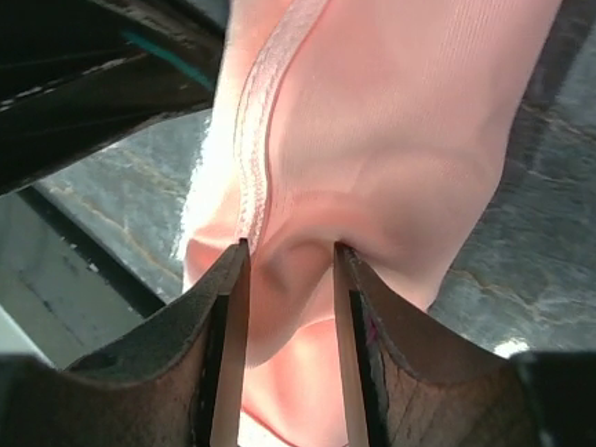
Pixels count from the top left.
- Which is further off, the spot at x=581, y=174 or the spot at x=400, y=260?
= spot at x=400, y=260
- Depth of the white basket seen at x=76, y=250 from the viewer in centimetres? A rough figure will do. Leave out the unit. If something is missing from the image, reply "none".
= none
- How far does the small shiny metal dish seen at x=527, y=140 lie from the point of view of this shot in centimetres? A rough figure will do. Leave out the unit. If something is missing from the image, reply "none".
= none
